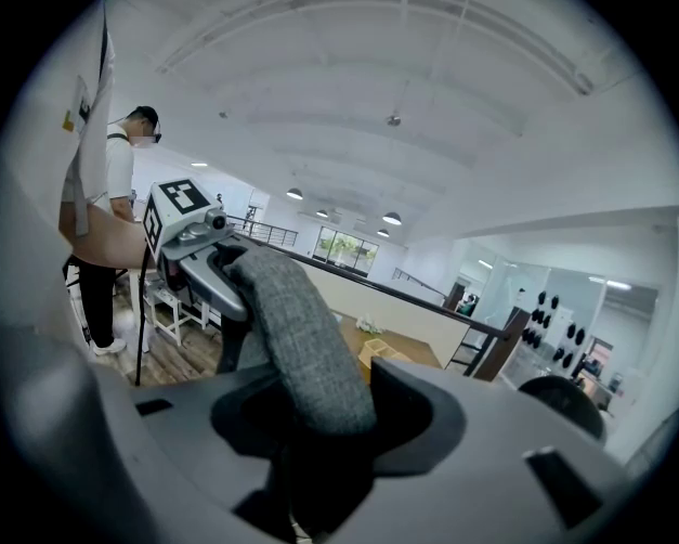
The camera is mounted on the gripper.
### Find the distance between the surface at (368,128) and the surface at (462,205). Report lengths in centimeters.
Roughly 243.1 cm

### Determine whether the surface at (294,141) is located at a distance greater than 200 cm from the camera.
Yep

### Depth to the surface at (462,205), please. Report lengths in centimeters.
Roughly 271.2 cm

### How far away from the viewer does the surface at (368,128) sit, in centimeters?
Roughly 259.1 cm

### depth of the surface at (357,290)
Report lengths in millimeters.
Roughly 1198 mm

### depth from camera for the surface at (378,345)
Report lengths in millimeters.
Roughly 782 mm

